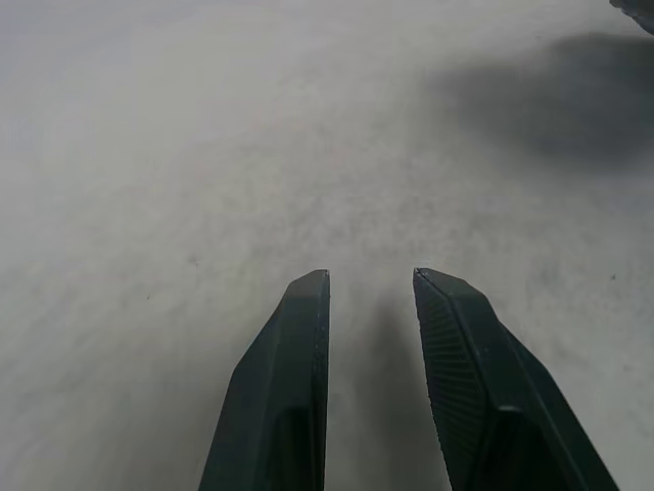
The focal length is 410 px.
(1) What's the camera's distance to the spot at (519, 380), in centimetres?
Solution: approximately 6.3 cm
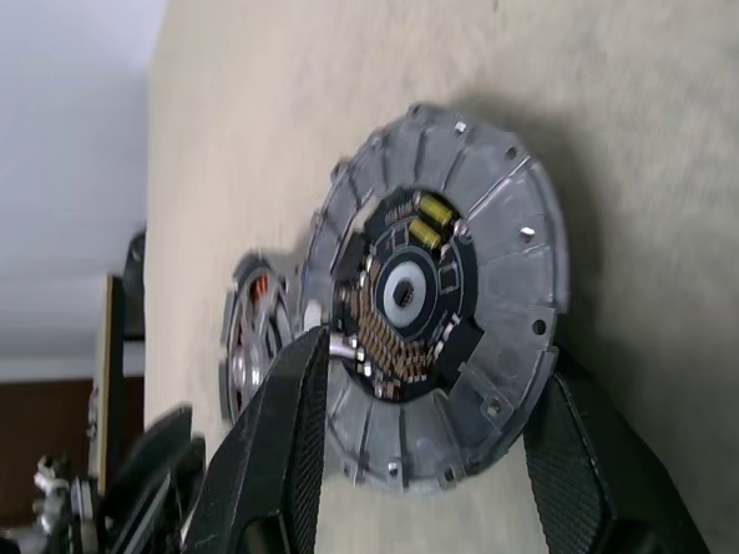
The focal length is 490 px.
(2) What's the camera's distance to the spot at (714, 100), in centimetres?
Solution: approximately 7.9 cm
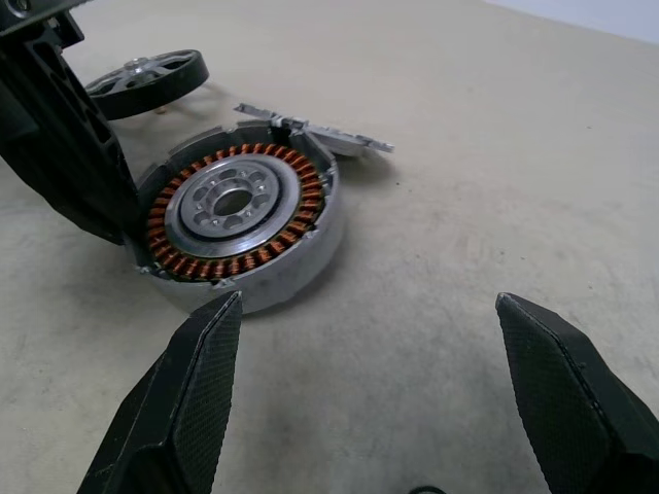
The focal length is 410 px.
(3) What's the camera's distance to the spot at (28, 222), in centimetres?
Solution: approximately 18.7 cm
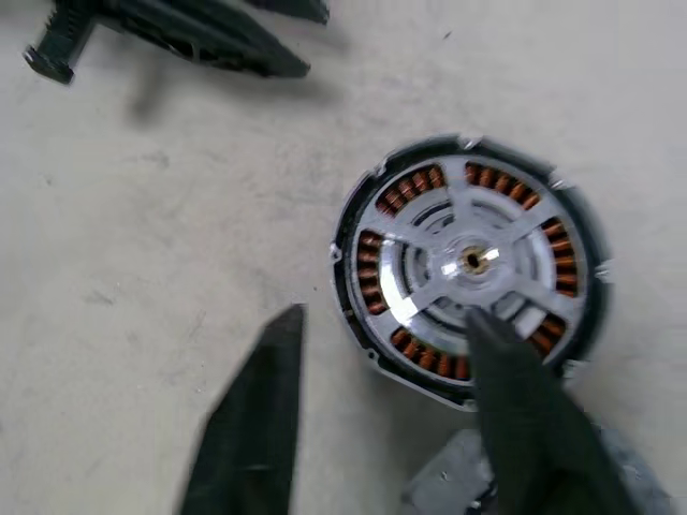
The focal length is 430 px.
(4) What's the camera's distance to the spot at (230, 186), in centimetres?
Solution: approximately 15.9 cm
